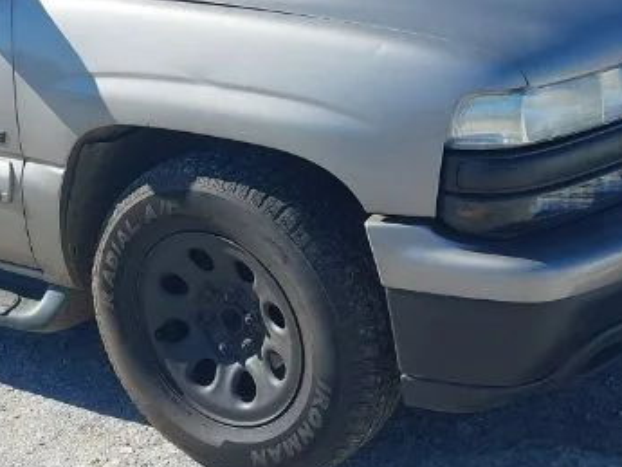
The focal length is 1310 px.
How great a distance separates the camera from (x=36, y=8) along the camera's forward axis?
11.0 feet

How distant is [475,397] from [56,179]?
123 centimetres

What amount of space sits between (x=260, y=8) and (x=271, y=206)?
0.47m

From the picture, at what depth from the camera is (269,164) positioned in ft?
10.4

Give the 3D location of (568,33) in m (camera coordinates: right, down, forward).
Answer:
(0.56, -0.44, 2.92)

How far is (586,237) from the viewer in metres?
2.95

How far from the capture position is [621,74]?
9.82ft

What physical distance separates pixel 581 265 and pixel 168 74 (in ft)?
3.45

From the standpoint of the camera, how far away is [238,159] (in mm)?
3206

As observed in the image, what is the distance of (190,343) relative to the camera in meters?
3.49

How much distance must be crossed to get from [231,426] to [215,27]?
1.07 m

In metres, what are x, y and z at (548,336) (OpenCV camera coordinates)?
(0.51, 0.22, 2.94)

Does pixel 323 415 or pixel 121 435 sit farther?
pixel 121 435

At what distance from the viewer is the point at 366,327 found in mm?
3115

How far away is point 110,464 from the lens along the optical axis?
3692mm

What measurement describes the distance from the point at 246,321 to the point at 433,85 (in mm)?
874

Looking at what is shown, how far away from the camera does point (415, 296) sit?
2979 mm

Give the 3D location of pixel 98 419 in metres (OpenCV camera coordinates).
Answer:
(-0.64, 0.56, 3.94)

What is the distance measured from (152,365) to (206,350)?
174 millimetres

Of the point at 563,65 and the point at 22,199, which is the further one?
the point at 22,199
